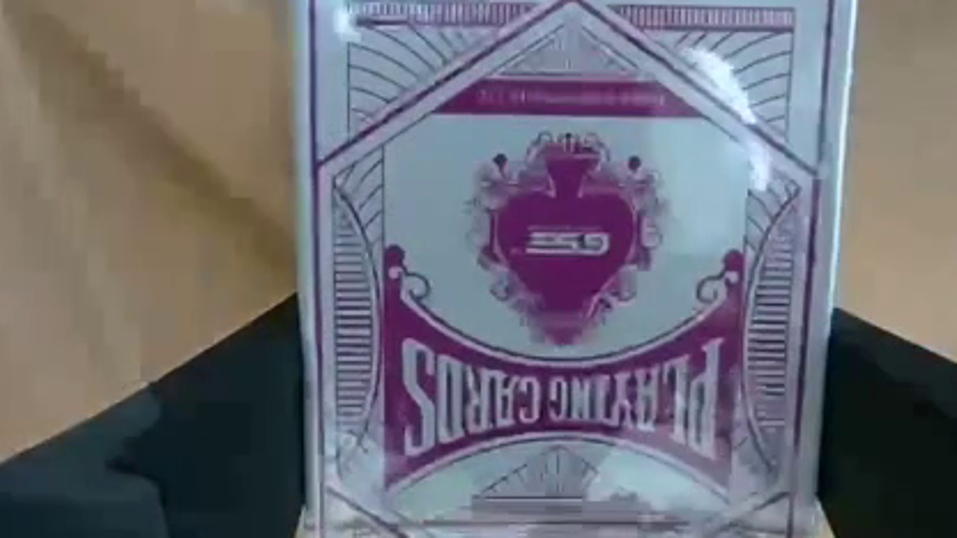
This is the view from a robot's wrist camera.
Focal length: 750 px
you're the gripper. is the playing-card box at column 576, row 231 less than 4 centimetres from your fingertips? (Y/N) Y.
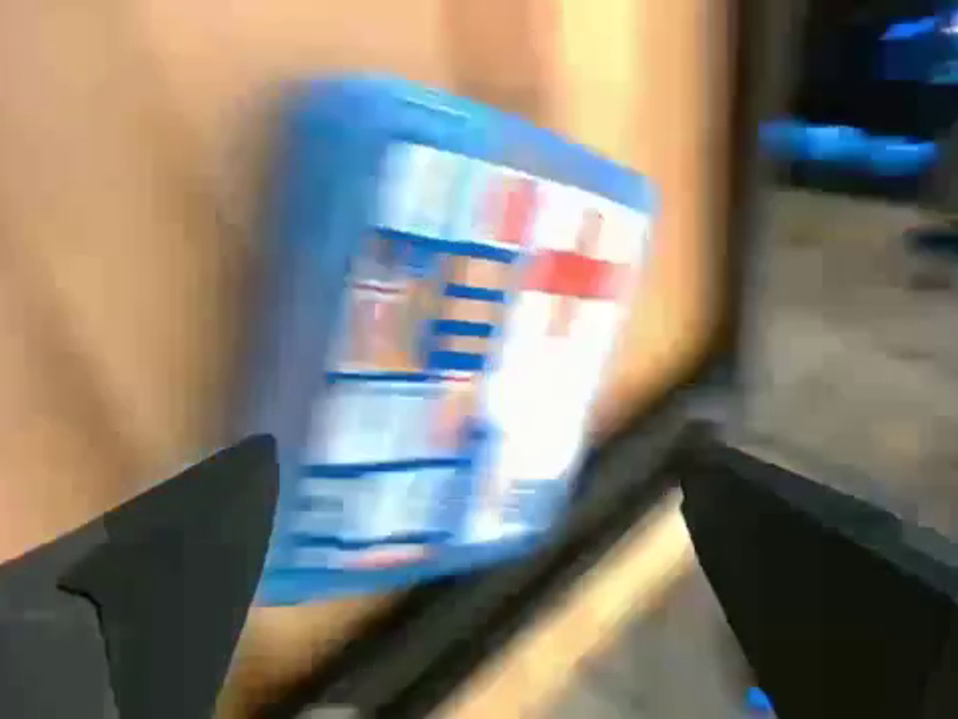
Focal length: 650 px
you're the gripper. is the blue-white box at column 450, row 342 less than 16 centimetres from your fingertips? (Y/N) Y.
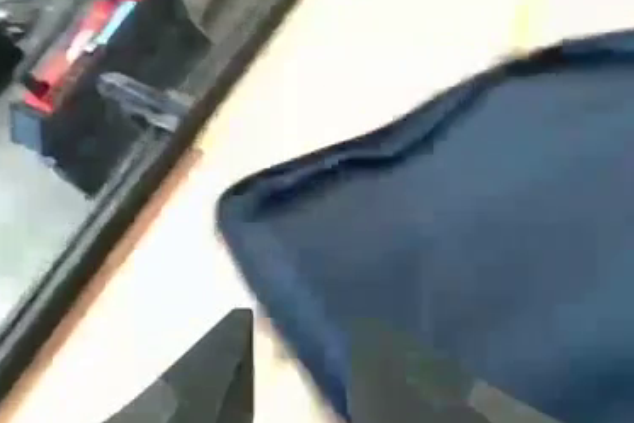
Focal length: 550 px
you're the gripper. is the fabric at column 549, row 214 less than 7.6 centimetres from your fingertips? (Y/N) N.
